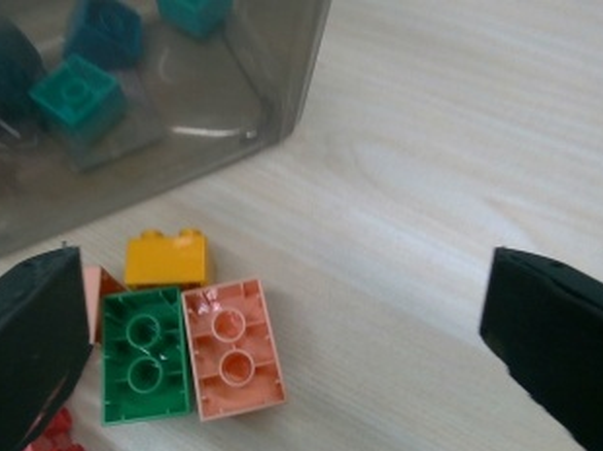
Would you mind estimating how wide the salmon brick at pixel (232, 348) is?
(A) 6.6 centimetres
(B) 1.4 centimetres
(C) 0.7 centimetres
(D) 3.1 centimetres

(D)

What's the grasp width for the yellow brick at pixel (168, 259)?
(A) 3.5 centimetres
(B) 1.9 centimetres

(B)

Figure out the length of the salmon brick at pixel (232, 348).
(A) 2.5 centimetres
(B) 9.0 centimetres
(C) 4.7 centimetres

(C)

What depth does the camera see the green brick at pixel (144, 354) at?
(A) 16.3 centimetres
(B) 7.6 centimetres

(A)

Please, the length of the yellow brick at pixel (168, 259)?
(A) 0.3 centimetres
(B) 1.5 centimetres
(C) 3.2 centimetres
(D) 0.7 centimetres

(C)

